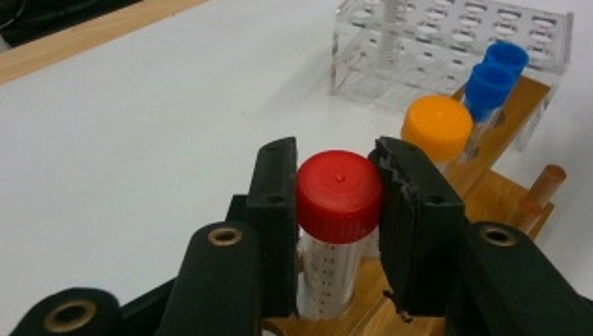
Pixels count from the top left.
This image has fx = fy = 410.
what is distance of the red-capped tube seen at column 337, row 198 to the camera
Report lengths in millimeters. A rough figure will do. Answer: 89
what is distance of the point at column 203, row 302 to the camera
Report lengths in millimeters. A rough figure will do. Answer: 56
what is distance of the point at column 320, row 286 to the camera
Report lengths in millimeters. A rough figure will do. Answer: 110
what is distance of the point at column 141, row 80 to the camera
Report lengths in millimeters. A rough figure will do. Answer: 359
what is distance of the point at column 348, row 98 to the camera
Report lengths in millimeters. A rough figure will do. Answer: 338
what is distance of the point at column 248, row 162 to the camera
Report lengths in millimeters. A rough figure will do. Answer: 289
